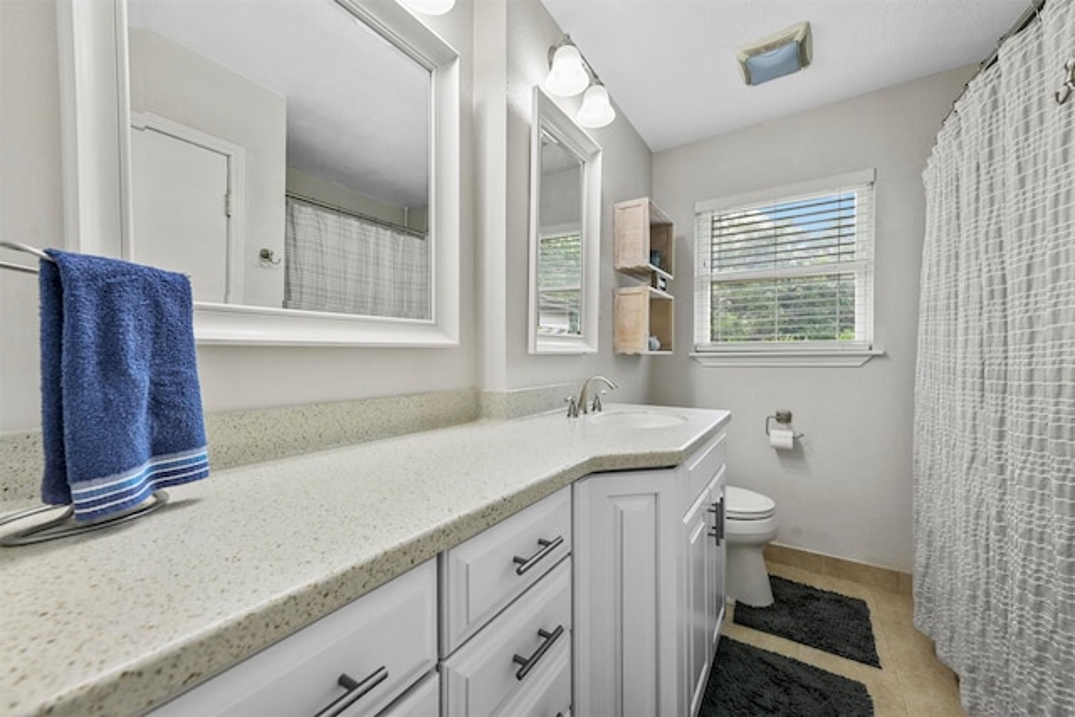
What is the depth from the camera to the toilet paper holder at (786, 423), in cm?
224.3
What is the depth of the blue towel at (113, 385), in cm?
54.1
